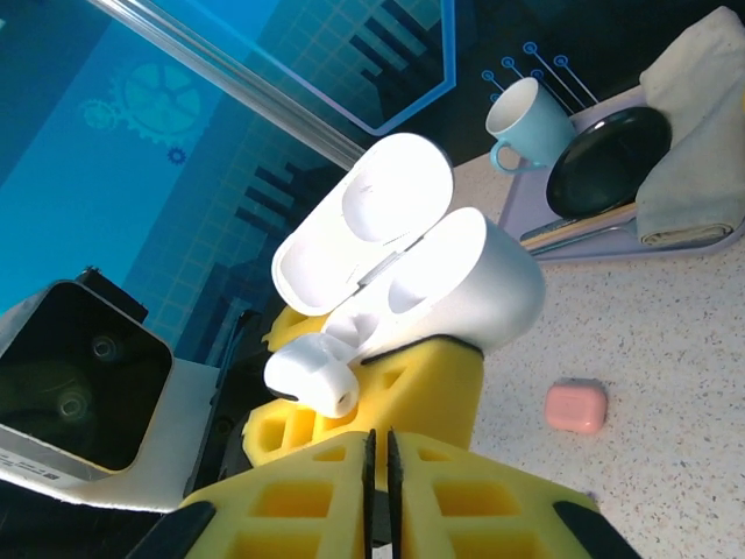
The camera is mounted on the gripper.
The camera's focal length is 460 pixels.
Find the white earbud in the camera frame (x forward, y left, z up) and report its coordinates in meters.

(0.098, 0.014, -0.019)

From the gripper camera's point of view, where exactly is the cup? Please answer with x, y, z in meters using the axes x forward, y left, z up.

(0.562, -0.189, 0.201)

